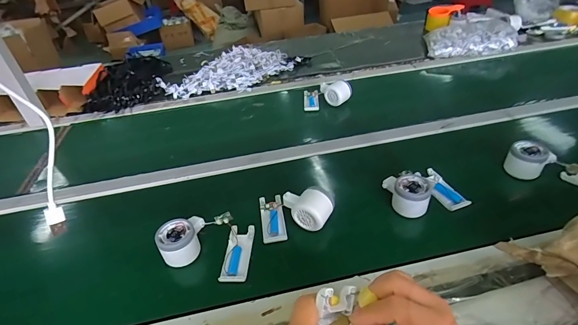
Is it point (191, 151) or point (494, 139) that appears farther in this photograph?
point (191, 151)

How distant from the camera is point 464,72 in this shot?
108.1 centimetres

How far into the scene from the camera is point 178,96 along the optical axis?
3.206ft

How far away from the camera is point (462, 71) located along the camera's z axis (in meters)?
1.079

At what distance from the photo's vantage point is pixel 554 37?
1099 mm

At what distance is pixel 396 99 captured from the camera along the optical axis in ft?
2.936

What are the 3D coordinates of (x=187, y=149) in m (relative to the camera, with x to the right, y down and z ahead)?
(-0.272, -0.035, 0.871)

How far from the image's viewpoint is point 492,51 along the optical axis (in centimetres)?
100.8

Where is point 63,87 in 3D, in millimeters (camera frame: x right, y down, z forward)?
(-666, -223, 963)

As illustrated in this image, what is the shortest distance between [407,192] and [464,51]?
72.8 centimetres

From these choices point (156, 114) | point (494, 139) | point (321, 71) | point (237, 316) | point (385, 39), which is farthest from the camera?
point (385, 39)

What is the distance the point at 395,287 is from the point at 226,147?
2.220 feet

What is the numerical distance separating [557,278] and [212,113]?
0.760 metres

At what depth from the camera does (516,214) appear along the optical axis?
1.953 ft

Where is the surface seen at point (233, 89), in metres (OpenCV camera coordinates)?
(-0.166, -0.219, 0.978)

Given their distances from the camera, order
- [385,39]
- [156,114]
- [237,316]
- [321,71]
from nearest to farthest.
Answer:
1. [237,316]
2. [156,114]
3. [321,71]
4. [385,39]

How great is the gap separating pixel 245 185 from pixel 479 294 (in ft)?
1.894

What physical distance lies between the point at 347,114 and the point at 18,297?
33.12 inches

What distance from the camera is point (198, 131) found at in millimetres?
869

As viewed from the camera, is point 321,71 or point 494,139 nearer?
point 494,139

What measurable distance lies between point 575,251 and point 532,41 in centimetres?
97.7

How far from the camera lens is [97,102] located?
950 mm

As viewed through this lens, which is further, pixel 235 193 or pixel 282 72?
pixel 282 72
